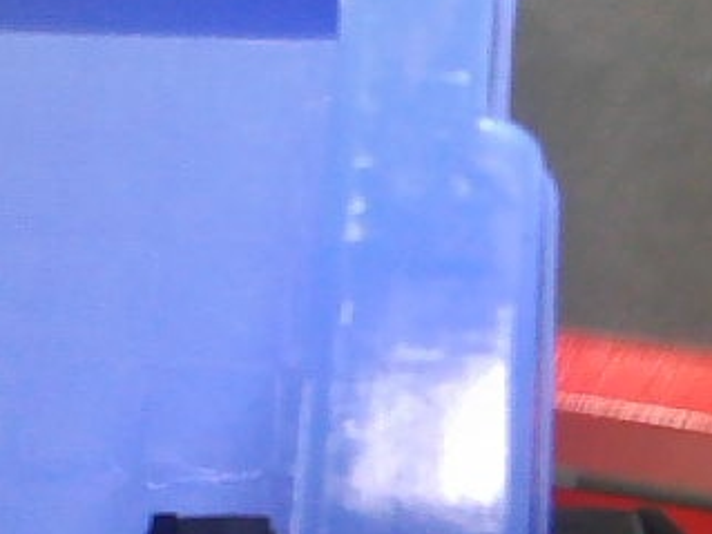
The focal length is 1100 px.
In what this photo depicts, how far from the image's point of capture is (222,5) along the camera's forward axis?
0.29 meters

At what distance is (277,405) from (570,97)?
0.27 meters

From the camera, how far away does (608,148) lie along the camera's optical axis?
1.588ft

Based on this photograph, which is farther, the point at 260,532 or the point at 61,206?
the point at 61,206

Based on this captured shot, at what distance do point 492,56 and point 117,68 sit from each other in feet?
0.70

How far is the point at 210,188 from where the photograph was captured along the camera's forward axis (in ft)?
0.96

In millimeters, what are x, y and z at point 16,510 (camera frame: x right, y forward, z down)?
(-81, 269, 59)

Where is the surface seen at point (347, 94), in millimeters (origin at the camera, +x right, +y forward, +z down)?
(-1, 111, -17)

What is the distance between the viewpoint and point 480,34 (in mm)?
112

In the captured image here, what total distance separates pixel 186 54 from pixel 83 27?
1.16 inches

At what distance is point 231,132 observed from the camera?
0.985 ft

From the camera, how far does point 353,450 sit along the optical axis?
98 mm

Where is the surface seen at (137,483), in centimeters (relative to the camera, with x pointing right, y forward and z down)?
(-5.3, 27.1, 5.3)

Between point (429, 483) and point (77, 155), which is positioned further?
point (77, 155)

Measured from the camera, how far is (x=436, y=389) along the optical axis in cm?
10.0

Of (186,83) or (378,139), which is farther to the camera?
(186,83)

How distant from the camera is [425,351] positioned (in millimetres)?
101

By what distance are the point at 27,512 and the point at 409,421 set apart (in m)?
0.19

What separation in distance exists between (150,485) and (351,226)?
0.597 feet

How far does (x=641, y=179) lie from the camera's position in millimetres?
479
